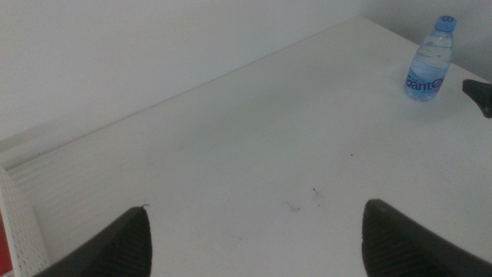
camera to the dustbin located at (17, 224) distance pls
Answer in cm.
Its depth is about 42.2 cm.

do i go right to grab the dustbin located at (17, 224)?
No.

